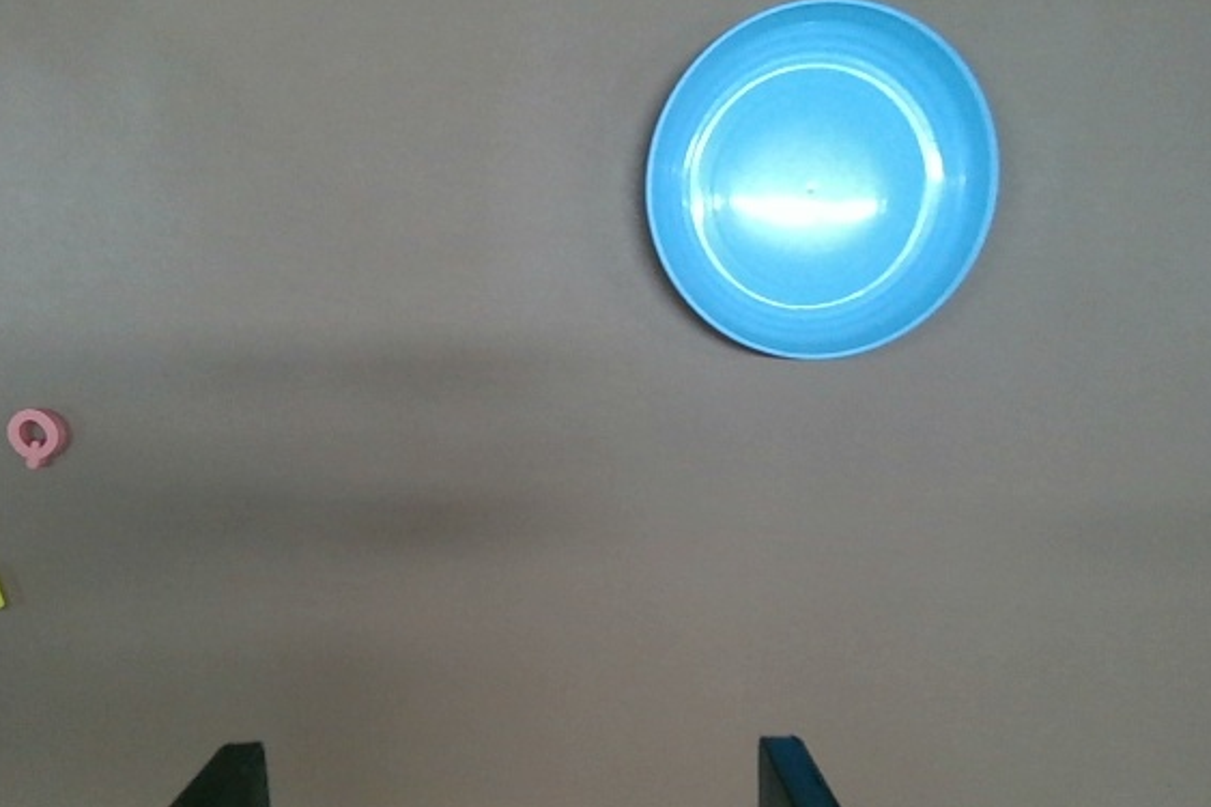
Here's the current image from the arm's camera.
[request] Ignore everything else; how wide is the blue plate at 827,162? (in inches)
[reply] Around 7.7 in across.
